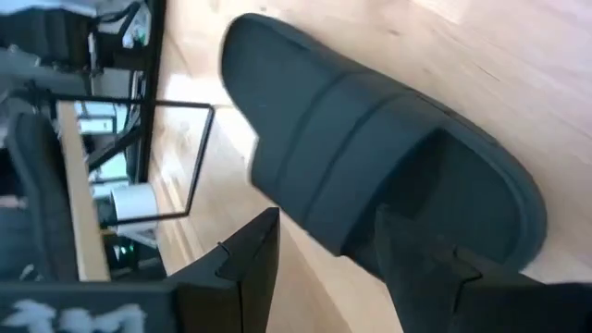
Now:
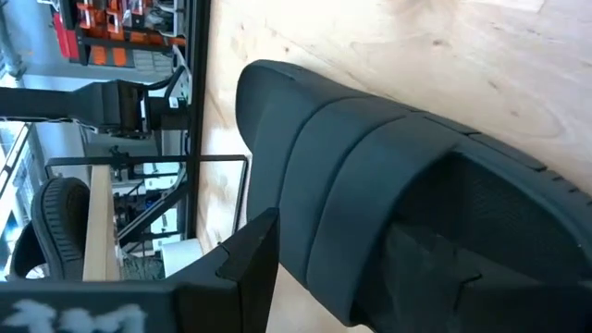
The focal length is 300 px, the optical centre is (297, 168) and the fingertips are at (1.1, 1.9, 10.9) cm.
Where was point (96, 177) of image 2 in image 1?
[66, 116]
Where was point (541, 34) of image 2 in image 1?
[460, 43]
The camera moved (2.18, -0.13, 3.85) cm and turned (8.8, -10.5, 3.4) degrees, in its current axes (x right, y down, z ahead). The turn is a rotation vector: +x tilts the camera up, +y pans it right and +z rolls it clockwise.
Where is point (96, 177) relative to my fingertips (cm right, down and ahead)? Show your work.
Same point in image 1: (66, 116)
Lens distortion: small
Without the rotation = (66, 116) rotated by (-8.8, 10.5, -3.4) degrees = (144, 176)
Parallax in x = 144 - 96 = 48 px
Pixels from centre = 144 - 297 = -153 px
Depth = (focal length * move right - pixels from centre * move ahead) / parallax = (300 * 2.18 - (-153) * 3.85) / 48 = (654 - (-589.05)) / 48 = 1243.05 / 48 = 25.9 cm
Right of the camera ≈ -17.6 cm
Down from the camera ≈ 0.7 cm
Offset = (right, down, depth) - fingertips = (-17.6, 0.7, 25.9) - (1.1, 1.9, 10.9) = (-18.7, -1.2, 15.0) cm
Is that point where the fingertips would close? no
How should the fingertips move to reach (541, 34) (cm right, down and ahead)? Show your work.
Same point in image 1: (460, 43)
Lens distortion: small
Without the rotation = (460, 43) rotated by (-8.8, 10.5, -3.4) degrees = (520, 71)
Parallax in y = 71 - 34 = 37 px
Pixels from centre = 71 - 168 = -97 px
Depth = (focal length * move down - pixels from centre * move ahead) / parallax = (300 * (-0.13) - (-97) * 3.85) / 37 = (-39 - (-373.45)) / 37 = 334.45 / 37 = 9.0 cm
Right of the camera ≈ 7.5 cm
Down from the camera ≈ -4.1 cm
Offset = (right, down, depth) - fingertips = (7.5, -4.1, 9.0) - (1.1, 1.9, 10.9) = (6.4, -6.0, -1.9) cm
Is that point where the fingertips would close? no
